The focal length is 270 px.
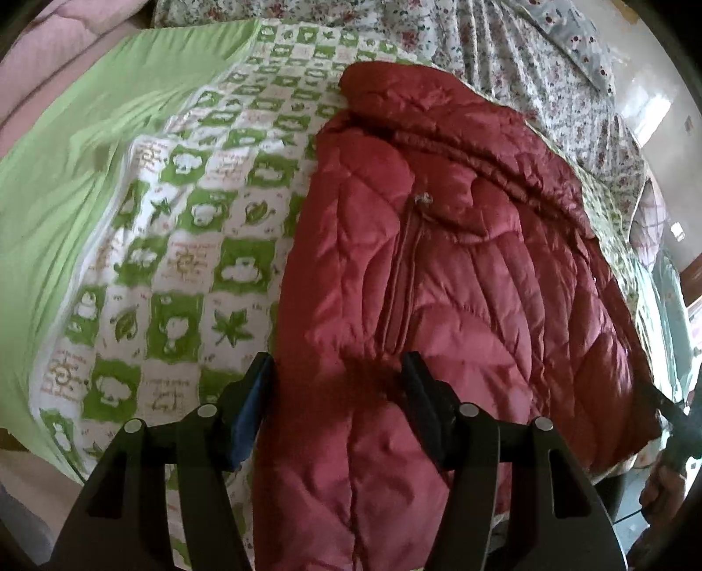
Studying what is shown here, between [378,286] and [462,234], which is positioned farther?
[462,234]

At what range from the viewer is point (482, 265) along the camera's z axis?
0.197 meters

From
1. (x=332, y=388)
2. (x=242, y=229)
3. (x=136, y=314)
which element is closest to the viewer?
(x=332, y=388)

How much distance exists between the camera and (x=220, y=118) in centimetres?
23.4

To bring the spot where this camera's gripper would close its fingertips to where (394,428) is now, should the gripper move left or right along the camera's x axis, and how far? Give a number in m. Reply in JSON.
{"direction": "right", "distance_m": 0.023}

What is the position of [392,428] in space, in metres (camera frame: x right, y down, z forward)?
(0.022, 0.059, 0.102)

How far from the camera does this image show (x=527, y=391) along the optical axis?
0.523 ft

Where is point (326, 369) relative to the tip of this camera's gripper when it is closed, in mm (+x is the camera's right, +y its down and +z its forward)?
(-5, -1, -20)

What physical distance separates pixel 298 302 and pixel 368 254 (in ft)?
0.186

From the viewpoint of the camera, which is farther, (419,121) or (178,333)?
(419,121)

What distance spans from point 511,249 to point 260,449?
0.260 meters

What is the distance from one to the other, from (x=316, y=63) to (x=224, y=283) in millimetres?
451

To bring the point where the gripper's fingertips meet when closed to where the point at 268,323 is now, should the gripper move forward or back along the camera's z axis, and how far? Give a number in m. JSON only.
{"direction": "forward", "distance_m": 0.027}

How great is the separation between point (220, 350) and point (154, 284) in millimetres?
63

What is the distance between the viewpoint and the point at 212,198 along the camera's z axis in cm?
18.3

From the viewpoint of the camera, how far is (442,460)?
0.063m

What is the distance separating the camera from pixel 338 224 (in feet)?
0.535

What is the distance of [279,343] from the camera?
4.75 inches

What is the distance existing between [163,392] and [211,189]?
151 millimetres

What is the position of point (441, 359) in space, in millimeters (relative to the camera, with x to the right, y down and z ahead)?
(57, 40, 141)

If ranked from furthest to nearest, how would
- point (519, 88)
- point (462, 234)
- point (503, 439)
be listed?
1. point (519, 88)
2. point (462, 234)
3. point (503, 439)

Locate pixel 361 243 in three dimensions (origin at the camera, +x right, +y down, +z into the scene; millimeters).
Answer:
(14, -27, 163)

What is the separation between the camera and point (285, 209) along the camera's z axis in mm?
198

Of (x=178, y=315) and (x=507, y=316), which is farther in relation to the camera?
(x=507, y=316)

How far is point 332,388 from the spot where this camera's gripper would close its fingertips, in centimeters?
2.5

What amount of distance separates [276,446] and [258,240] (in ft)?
0.438

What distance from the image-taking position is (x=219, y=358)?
0.460ft
